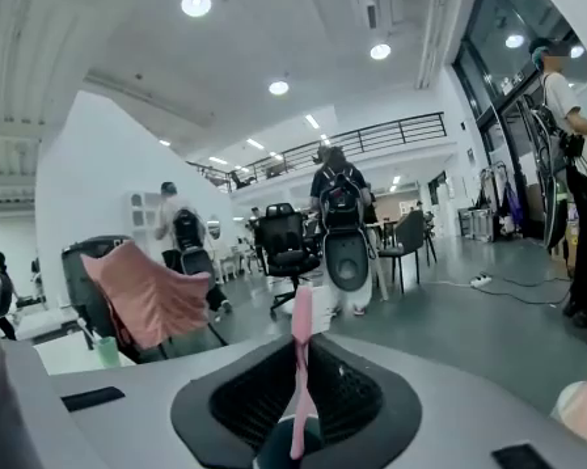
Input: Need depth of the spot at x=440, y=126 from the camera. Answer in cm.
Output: About 438.1 cm
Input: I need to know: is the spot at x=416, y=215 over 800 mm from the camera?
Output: Yes
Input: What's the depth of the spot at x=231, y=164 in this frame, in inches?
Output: About 301.1 in
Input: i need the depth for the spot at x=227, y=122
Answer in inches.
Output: About 253.9 in
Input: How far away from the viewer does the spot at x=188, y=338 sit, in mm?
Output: About 1535 mm
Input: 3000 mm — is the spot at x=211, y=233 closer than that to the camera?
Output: No
